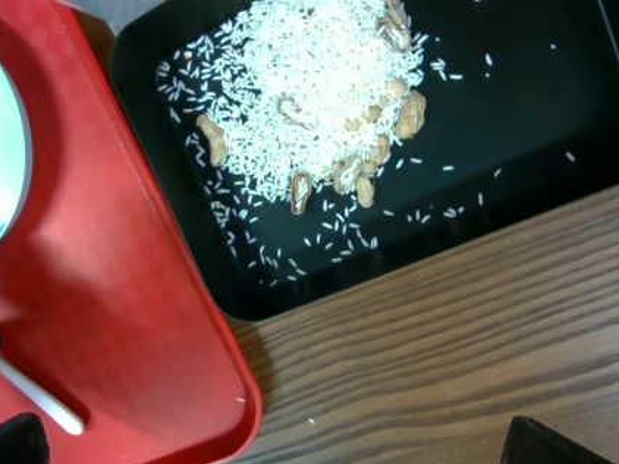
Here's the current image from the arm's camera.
89 mm forward along the gripper axis — would that still leave it short of the black tray @ x=599, y=97? yes
State the lateral offset of the black tray @ x=599, y=97 with respect to the gripper tips. Report lengths in mm. 179 right
